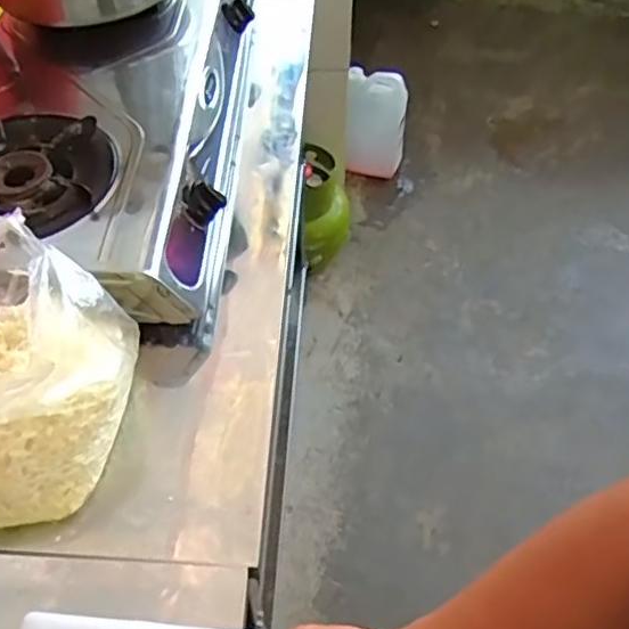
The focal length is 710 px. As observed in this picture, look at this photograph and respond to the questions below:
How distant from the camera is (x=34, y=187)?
774mm

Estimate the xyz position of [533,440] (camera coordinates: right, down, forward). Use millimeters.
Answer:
(471, 270, 1559)

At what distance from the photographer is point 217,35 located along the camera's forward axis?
980 mm

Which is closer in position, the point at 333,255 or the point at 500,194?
the point at 333,255

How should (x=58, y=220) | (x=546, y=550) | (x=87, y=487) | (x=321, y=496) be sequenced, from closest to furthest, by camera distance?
(x=546, y=550) → (x=87, y=487) → (x=58, y=220) → (x=321, y=496)

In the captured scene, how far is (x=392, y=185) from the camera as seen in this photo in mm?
2023

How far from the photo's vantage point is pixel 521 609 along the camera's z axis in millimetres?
416

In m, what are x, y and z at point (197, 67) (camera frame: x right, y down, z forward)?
(-0.157, -0.331, 0.933)

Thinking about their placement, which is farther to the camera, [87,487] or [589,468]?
[589,468]

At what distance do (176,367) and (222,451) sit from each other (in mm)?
171

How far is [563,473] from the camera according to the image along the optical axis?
59.50 inches

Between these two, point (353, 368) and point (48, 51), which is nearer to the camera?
point (48, 51)

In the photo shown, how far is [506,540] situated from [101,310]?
1.057 m

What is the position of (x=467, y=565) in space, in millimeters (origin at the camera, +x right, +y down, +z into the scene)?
(293, 483, 1396)

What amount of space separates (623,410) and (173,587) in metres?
1.236

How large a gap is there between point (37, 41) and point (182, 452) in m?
0.659

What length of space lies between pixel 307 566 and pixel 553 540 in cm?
105.4

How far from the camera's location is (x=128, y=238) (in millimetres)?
729

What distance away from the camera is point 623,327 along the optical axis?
172.4cm

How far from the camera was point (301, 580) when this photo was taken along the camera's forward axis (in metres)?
1.369

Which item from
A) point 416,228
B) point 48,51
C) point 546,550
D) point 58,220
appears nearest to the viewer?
point 546,550

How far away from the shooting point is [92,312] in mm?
648

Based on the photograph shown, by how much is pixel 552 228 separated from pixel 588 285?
0.192m
